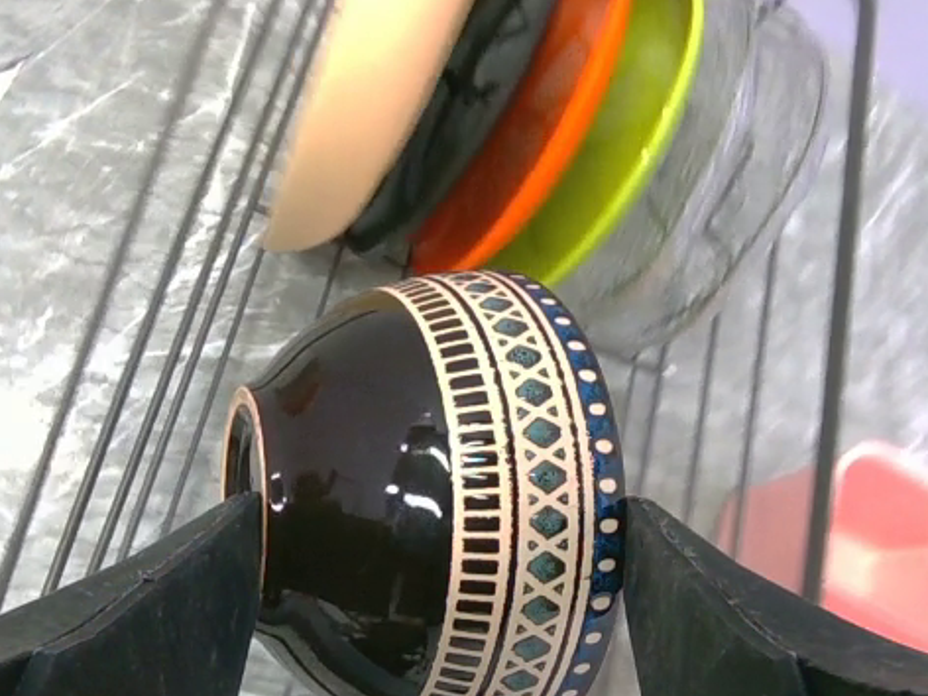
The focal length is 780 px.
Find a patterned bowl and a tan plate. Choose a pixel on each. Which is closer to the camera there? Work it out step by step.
Patterned bowl: at (423, 441), depth ≈ 13.8 cm
Tan plate: at (402, 4), depth ≈ 19.5 cm
Depths: 13.8 < 19.5
Closer to the camera: patterned bowl
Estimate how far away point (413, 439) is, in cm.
13.8
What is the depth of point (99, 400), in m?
0.305
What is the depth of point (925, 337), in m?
0.495
